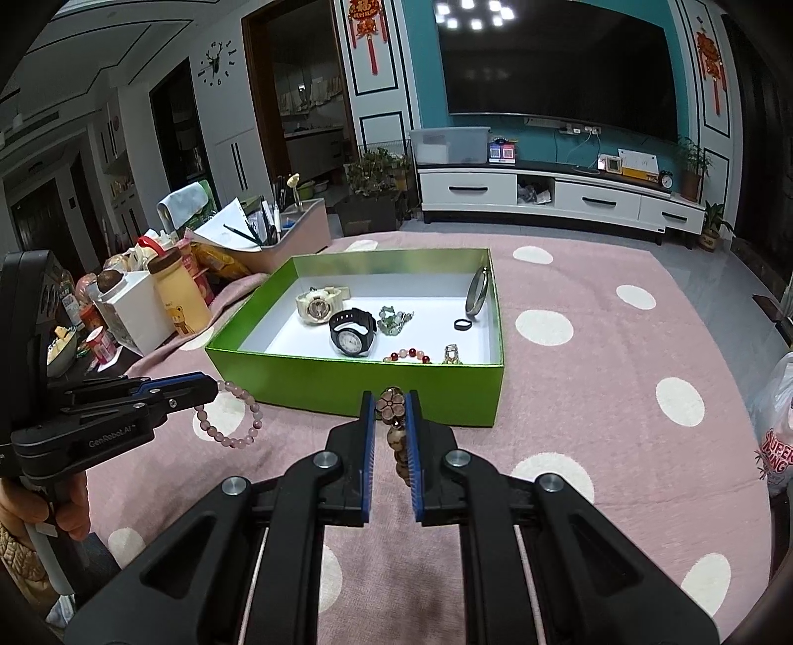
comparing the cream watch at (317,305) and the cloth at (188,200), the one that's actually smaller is the cream watch.
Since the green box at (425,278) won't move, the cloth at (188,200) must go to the right in the image to meet it.
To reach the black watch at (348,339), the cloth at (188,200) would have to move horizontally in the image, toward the right.
